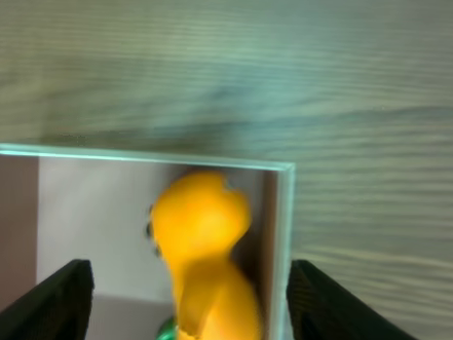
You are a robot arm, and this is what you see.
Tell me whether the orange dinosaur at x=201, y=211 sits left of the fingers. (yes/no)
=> no
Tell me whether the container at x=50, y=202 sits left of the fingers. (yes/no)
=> yes
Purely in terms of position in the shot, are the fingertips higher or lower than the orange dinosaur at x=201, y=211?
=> The fingertips are lower in the shot.
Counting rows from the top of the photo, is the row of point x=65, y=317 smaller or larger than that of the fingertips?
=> The row number is larger for point x=65, y=317.
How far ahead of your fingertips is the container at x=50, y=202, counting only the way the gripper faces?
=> 16.9 cm in the pointing direction.
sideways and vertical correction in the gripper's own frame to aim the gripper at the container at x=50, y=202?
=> To center the container at x=50, y=202 on the tool axis, the gripper moves 11.5 cm left and 8.2 cm down.
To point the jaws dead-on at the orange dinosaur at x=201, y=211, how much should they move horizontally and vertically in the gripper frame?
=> The gripper should go 1.1 cm right and 4.9 cm down.
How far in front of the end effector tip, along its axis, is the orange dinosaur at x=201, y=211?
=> Approx. 10.8 cm.
